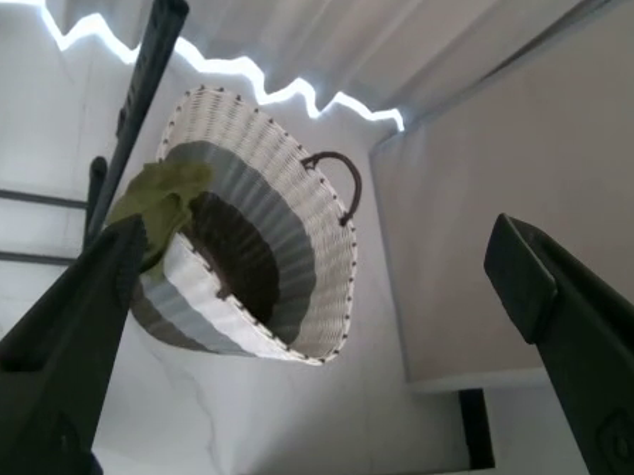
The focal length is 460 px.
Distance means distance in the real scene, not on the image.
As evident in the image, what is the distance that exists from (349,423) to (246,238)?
0.588 m

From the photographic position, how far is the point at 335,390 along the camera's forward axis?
4.137 ft

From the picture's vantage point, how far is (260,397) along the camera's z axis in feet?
3.746

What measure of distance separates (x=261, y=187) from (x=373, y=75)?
70.1cm

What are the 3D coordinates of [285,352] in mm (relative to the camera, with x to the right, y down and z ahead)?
(-52, 184, 732)

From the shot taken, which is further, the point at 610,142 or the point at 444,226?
the point at 444,226

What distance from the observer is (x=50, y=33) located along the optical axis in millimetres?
1132

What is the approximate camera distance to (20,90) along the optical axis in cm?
105.6

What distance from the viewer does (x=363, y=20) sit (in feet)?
4.111

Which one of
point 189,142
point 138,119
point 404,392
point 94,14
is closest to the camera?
point 138,119

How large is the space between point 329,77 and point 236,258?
69.2 centimetres

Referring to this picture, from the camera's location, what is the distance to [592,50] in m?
1.110

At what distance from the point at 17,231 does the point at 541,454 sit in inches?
56.13

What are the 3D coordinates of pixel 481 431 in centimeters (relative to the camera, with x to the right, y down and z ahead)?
(49.1, 58.4, 140.5)

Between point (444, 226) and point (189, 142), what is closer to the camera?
point (189, 142)

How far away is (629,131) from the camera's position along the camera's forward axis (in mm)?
1031

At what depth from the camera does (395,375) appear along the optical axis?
54.40 inches

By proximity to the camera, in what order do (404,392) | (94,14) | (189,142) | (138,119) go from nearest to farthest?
(138,119)
(189,142)
(94,14)
(404,392)

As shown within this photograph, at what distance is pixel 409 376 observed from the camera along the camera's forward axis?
1390mm

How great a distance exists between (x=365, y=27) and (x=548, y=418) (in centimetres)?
116.5

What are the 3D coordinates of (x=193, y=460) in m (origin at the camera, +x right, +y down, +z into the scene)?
(-0.283, 0.508, 1.018)

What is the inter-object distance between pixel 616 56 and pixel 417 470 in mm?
1173
